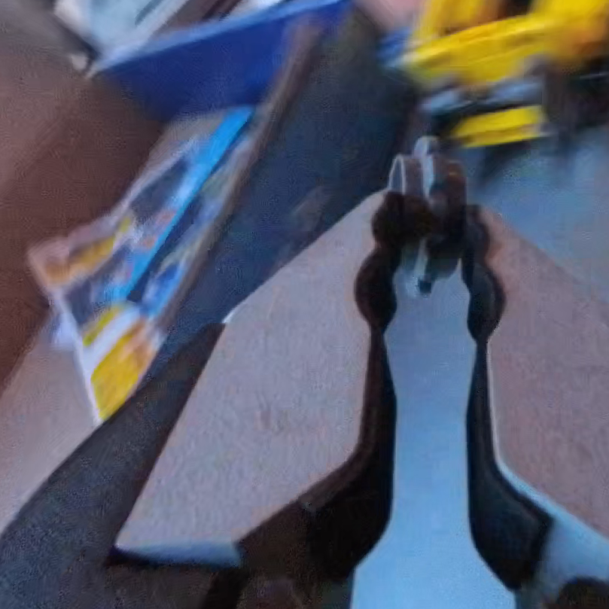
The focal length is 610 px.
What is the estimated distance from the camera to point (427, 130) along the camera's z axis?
0.213 meters

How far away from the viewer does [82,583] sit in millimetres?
69

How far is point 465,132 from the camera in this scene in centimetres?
20.8

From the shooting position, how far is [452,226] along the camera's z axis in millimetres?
132

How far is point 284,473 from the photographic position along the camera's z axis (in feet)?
0.247

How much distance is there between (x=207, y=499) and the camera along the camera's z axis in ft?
0.245

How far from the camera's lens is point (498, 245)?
109mm

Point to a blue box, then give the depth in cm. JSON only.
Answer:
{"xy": [229, 51], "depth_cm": 32.5}

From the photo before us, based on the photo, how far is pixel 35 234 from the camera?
0.404 metres

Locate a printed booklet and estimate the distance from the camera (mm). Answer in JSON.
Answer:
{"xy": [135, 263], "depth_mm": 353}

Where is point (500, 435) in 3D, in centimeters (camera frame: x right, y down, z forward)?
(2.6, 1.6, 7.4)

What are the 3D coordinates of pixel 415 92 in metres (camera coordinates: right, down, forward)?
(0.055, -0.102, 0.279)
